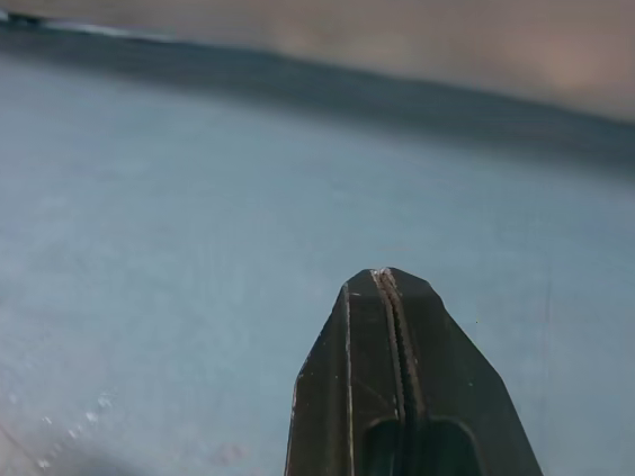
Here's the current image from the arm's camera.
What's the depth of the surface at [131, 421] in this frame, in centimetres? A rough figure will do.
22 cm.

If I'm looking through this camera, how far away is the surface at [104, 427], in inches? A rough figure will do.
Around 8 in.

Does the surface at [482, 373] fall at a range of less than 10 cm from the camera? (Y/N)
Y

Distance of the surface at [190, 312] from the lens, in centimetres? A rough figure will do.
Somewhere near 27 cm.

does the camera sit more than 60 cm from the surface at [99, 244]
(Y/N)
N

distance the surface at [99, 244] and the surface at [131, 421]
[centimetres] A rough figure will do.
Close to 15 cm.

